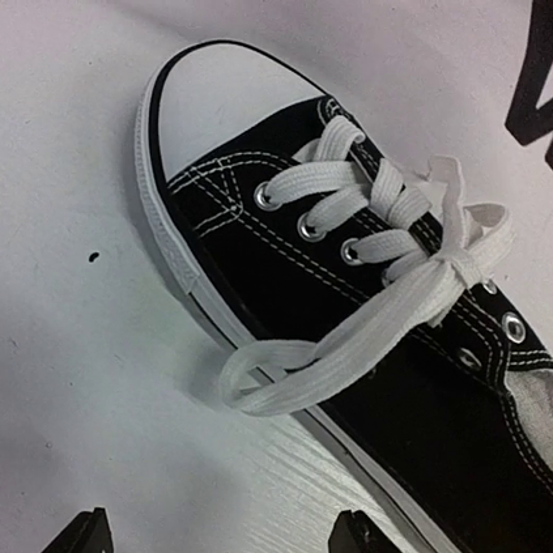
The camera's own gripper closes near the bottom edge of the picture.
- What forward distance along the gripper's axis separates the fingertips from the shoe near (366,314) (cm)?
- 3.9 centimeters
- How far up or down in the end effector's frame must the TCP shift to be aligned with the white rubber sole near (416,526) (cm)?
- down: 4.2 centimeters
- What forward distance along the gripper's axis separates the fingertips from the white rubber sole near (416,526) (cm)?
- 2.7 centimeters
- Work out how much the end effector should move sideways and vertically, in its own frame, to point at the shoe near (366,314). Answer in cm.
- right: 3.6 centimeters, up: 3.7 centimeters
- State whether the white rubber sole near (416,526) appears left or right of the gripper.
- right
